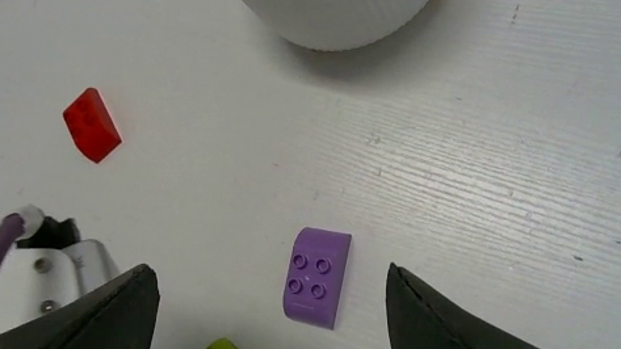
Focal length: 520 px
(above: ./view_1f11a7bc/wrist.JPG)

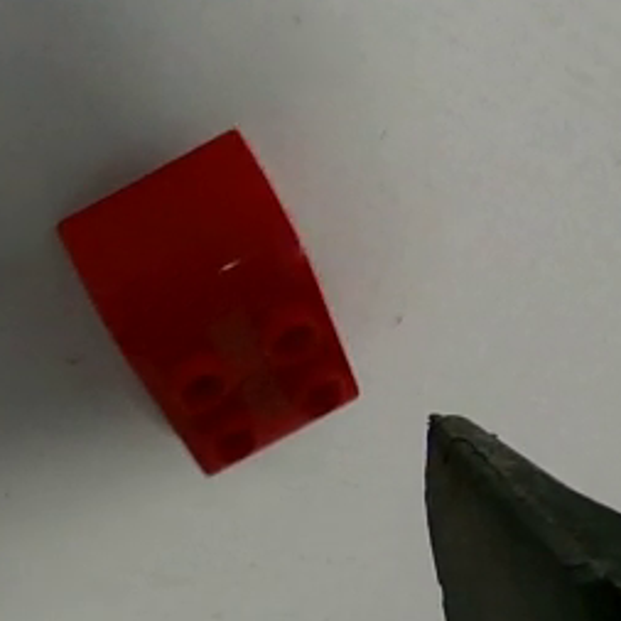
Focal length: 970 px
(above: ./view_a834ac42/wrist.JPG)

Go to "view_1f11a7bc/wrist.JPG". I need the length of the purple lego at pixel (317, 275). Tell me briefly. 2.5 inches.
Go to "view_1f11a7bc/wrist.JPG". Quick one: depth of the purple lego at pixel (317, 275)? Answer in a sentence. The purple lego at pixel (317, 275) sits about 12.8 inches away.
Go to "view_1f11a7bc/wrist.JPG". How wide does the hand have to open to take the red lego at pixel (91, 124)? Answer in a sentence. That'd be about 1.4 inches.
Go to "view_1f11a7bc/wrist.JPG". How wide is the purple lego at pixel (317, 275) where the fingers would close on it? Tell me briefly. About 1.4 inches, judging by the image.
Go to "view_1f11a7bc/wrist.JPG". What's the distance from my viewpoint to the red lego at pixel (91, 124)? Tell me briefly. Close to 17.0 inches.
